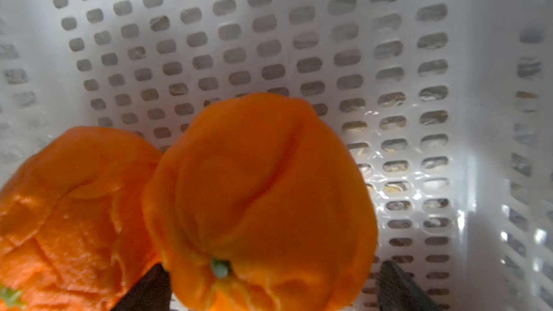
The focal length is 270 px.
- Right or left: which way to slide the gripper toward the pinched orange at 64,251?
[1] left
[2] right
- 1
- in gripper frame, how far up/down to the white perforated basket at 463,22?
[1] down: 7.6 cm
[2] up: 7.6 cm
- 2
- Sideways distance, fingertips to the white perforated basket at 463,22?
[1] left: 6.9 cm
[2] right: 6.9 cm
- 2
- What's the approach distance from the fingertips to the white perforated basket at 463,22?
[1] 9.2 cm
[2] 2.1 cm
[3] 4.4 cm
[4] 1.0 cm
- 3
